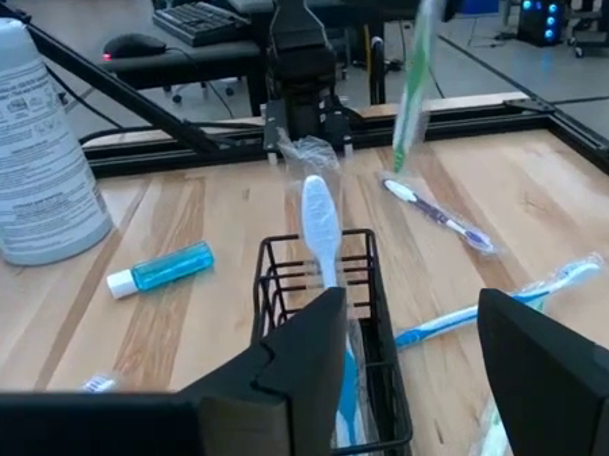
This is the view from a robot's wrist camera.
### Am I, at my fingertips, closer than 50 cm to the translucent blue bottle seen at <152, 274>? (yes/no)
yes

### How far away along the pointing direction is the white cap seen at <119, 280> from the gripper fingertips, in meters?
0.252 m

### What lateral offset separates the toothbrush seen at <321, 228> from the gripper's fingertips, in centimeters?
left: 3.0 cm

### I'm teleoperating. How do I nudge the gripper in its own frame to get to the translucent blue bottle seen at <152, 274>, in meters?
left: 0.209 m, then down: 0.120 m, then forward: 0.260 m

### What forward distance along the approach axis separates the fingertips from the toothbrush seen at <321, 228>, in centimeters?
6.1 cm

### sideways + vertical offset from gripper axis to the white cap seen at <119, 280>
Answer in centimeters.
left: 23.5 cm, then down: 12.3 cm

